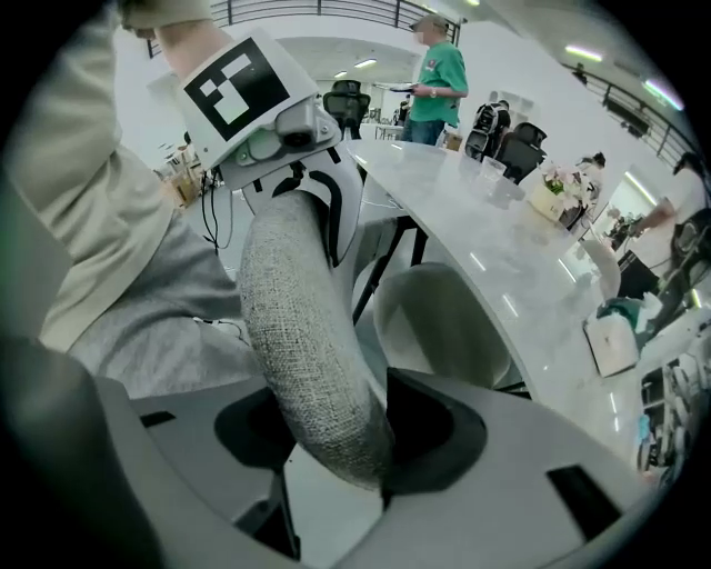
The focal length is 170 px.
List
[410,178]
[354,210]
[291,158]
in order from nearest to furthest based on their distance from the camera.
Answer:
[291,158]
[354,210]
[410,178]

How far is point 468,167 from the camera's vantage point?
45.2 centimetres

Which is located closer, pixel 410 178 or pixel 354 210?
pixel 354 210

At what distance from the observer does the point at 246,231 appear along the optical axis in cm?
151.0

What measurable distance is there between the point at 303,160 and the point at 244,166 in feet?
0.167

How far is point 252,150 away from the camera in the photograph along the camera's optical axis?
0.336ft

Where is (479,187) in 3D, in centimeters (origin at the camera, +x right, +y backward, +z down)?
(33.3, -33.9, -26.5)

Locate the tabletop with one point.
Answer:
[490, 257]

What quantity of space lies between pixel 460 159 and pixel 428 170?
377 mm

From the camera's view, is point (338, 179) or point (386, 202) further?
point (386, 202)

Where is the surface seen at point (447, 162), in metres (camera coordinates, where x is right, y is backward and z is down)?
(0.315, -0.438, -0.418)

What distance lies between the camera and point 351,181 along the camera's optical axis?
136mm

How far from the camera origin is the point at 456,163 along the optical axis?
44.8 centimetres

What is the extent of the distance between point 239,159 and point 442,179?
0.410 metres

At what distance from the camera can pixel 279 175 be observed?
0.122 m

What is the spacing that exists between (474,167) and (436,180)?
0.392 meters

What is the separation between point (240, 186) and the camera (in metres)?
0.116

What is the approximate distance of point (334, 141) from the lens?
4.31 inches
